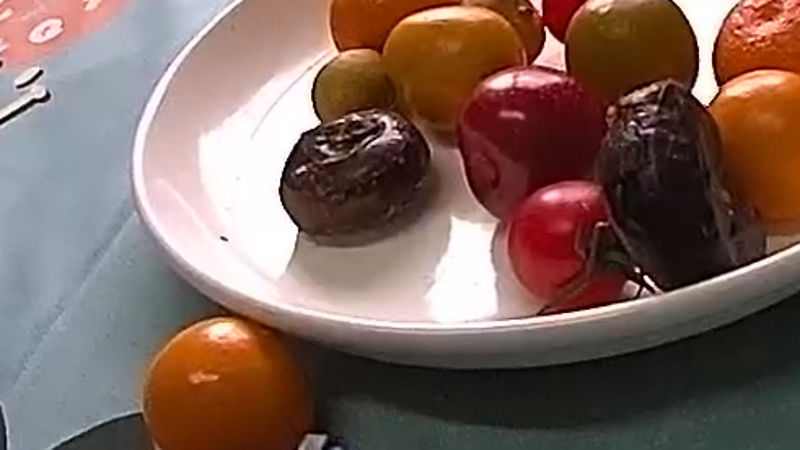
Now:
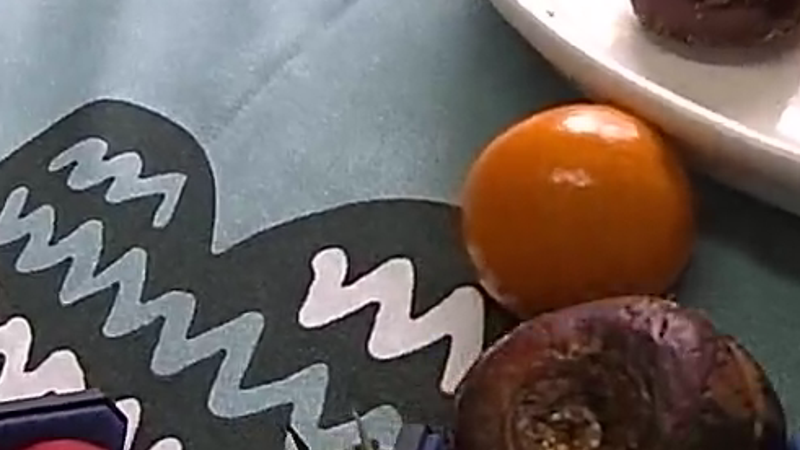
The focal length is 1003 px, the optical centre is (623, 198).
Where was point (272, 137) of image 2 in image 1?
[45, 384]
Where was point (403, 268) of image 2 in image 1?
out of view
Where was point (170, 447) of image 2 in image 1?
out of view
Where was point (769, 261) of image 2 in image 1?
[396, 403]
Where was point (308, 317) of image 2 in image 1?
out of view
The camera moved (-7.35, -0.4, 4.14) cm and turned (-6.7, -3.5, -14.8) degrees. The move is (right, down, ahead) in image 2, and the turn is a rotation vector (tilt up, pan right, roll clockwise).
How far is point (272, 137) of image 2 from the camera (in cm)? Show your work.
Match in image 1: (45, 384)
Lens distortion: too large to triangulate
Estimated depth ≈ 21.5 cm
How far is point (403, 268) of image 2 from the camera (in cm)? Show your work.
Match in image 1: out of view, so can't triangulate
Estimated depth ≈ 18.9 cm
